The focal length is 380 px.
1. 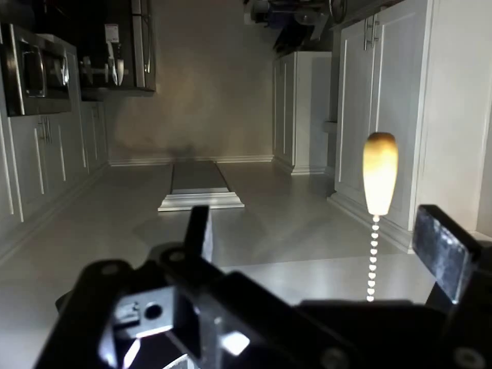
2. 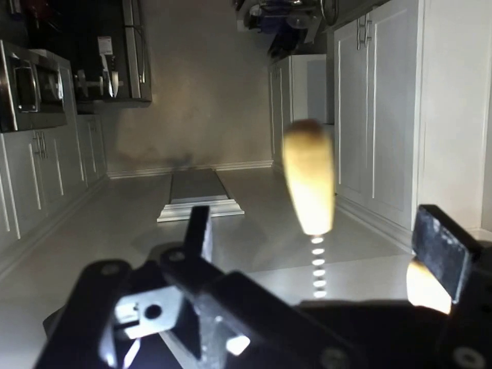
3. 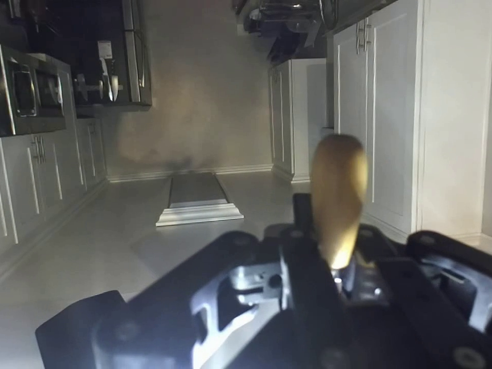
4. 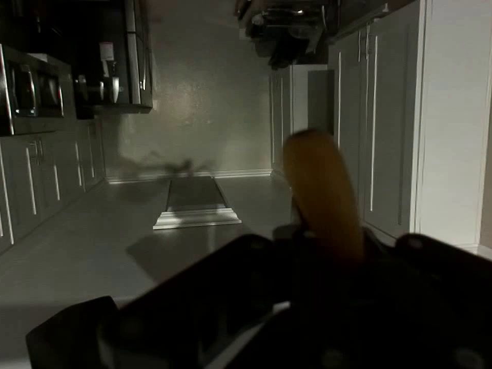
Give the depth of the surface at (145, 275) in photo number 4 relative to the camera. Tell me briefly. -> Looks like 1.52 metres.
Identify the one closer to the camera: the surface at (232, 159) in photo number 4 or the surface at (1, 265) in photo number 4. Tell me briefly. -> The nearer one is the surface at (1, 265) in photo number 4.
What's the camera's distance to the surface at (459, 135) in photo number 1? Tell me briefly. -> About 1.69 metres.
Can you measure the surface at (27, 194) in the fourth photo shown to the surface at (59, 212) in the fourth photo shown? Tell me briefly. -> Around 0.48 metres.
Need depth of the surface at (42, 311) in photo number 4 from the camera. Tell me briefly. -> The camera is 1.26 metres from the surface at (42, 311) in photo number 4.
